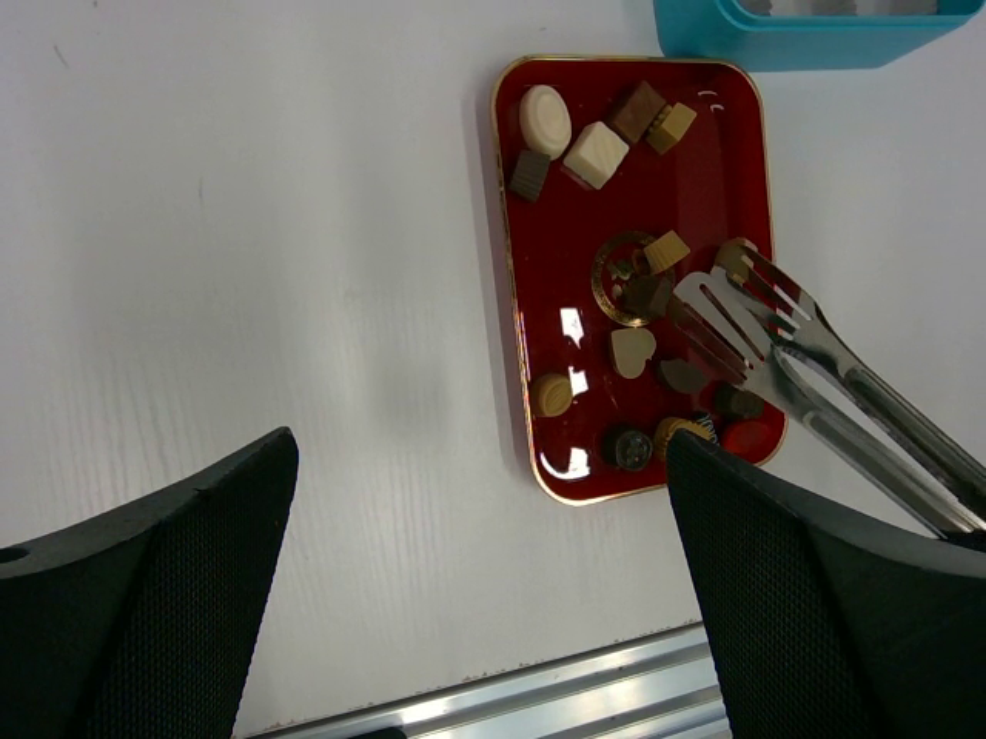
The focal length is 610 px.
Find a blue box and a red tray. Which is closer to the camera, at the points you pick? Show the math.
Blue box: at (720, 30), depth ~ 31.6 cm
Red tray: at (703, 191), depth ~ 36.0 cm
Comparison: 31.6 < 36.0
Answer: blue box
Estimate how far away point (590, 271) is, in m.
0.342
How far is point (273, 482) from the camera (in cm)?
13.2
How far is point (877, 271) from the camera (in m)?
0.403
